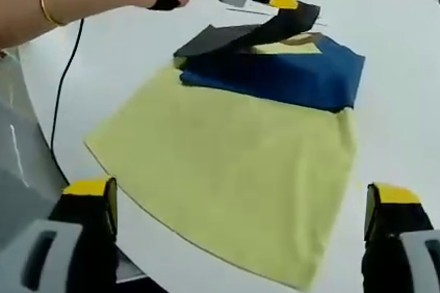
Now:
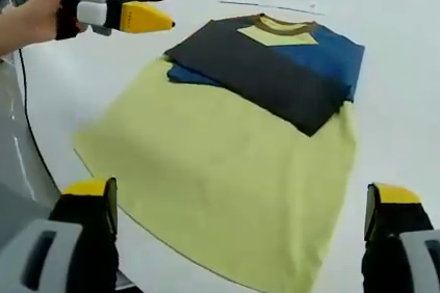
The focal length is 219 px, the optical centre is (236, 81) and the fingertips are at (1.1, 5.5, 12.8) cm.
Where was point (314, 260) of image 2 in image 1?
[317, 250]
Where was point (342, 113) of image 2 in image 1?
[343, 118]
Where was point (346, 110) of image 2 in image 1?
[347, 115]
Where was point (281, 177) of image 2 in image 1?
[286, 174]
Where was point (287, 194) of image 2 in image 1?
[291, 191]
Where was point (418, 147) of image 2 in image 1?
[413, 151]
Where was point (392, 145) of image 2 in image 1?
[389, 150]
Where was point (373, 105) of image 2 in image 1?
[373, 112]
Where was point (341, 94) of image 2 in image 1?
[343, 100]
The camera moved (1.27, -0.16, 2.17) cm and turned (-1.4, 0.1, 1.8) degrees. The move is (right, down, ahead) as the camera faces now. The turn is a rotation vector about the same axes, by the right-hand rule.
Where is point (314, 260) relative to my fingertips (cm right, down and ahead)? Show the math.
In image 1: (317, 250)
Lens distortion: too large to triangulate
Depth ≈ 13.9 cm
Right of the camera ≈ 7.0 cm
Down from the camera ≈ 16.2 cm
From the fingertips = (right, down, depth) − fingertips = (7.0, 16.2, 13.9) − (1.1, 5.5, 12.8) = (5.9, 10.7, 1.1) cm
Is that point where the fingertips would close? no
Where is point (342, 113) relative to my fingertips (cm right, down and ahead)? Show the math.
In image 1: (343, 118)
Lens distortion: too large to triangulate
Depth ≈ 24.6 cm
Right of the camera ≈ 13.0 cm
Down from the camera ≈ 4.0 cm
From the fingertips = (right, down, depth) − fingertips = (13.0, 4.0, 24.6) − (1.1, 5.5, 12.8) = (11.9, -1.5, 11.8) cm
Is that point where the fingertips would close? no
